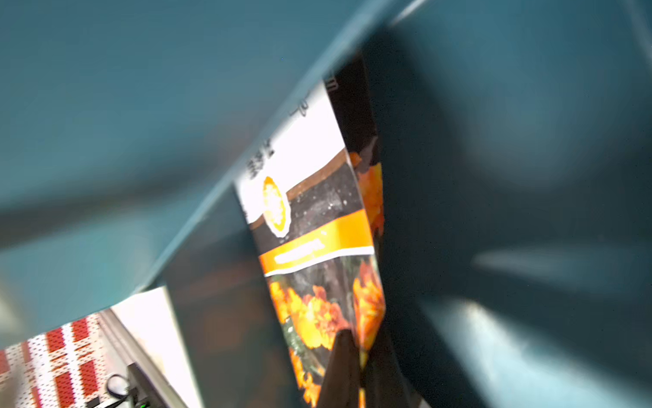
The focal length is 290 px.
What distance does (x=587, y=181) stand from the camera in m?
0.067

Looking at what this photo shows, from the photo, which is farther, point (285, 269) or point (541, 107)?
point (285, 269)

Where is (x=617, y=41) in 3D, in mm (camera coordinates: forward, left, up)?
(55, -64, 33)

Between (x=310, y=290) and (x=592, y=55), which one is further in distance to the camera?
(x=310, y=290)

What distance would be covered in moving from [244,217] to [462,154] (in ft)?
0.346

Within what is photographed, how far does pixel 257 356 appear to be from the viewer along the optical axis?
0.498ft

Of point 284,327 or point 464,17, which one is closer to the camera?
point 464,17

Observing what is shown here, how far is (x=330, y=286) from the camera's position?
9.6 centimetres

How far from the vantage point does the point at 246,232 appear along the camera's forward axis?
150 mm

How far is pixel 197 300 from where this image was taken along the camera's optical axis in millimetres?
140

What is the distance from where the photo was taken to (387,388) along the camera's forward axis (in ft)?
0.226

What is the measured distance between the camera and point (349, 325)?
0.296ft

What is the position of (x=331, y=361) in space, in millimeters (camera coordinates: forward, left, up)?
(80, -2, -39)

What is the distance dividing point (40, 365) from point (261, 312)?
68.6 cm

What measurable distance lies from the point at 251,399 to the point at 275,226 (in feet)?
0.279

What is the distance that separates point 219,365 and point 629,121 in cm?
16.9

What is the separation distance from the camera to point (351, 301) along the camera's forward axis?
87mm

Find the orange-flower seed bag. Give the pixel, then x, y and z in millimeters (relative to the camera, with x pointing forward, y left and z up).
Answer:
(322, 244), at (96, 1, -12)
